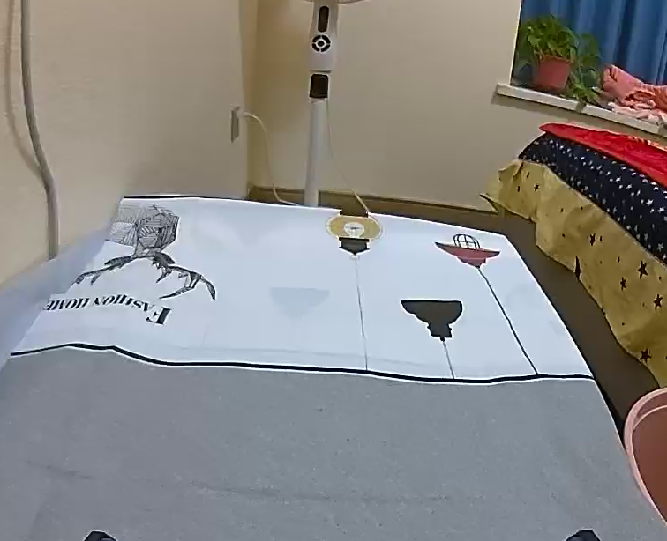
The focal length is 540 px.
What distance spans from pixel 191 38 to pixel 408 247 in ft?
1.889

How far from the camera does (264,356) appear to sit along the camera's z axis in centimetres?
39.7

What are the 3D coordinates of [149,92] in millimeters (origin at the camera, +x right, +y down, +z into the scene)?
(-251, -258, 703)

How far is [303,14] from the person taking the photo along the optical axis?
1.503 meters

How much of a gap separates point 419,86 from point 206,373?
1.421m

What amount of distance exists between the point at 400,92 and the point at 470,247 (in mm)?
1102

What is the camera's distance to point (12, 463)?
0.884 ft

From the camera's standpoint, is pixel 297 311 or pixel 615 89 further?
pixel 615 89

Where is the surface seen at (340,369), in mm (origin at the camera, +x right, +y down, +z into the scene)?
(5, 72, 390)

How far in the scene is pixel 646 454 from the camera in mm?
402

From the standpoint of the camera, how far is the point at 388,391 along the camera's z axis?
14.55 inches

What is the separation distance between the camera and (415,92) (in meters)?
1.600

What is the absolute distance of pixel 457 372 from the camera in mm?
400

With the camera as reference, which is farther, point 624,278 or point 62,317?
point 624,278

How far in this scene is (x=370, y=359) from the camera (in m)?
0.405

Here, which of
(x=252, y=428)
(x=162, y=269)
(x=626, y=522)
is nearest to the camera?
(x=626, y=522)

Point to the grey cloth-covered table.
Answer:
(308, 513)

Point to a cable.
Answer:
[26, 71]

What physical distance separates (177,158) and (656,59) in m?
2.201
